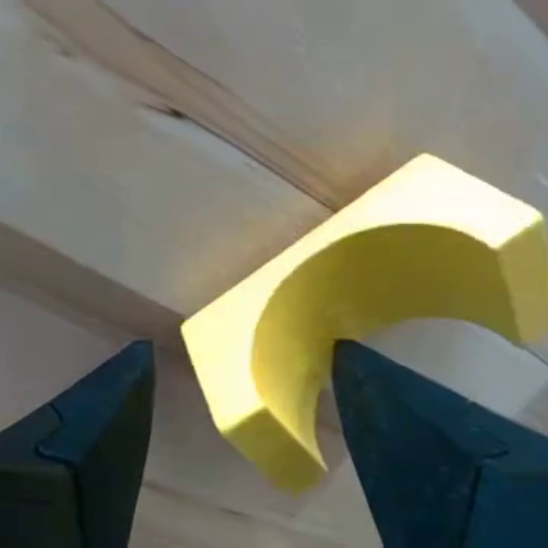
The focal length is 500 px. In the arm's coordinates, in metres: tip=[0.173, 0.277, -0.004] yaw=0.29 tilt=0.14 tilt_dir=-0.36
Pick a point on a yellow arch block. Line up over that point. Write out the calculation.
Yellow arch block: at (433, 250)
Where the gripper would land: (251, 359)
Offset right in the picture ≈ 0.030 m
Offset up in the picture ≈ 0.030 m
Picture right, in the arm's axes = (cos(yaw), sin(yaw)) = (cos(0.29), sin(0.29)) = (0.958, 0.286)
Picture up, in the arm's axes = (-sin(yaw), cos(yaw)) = (-0.286, 0.958)
Move = offset right · picture right + offset up · picture up = 0.030 · (0.958, 0.286) + 0.030 · (-0.286, 0.958) = (0.020, 0.037) m
New position = tip + move = (0.173, 0.277) + (0.020, 0.037) = (0.193, 0.314) m
Distance to move = √(0.020² + 0.037²) = 0.042 m
Already lined up (within 0.02 m)? 0.042 ≥ 0.02, so no
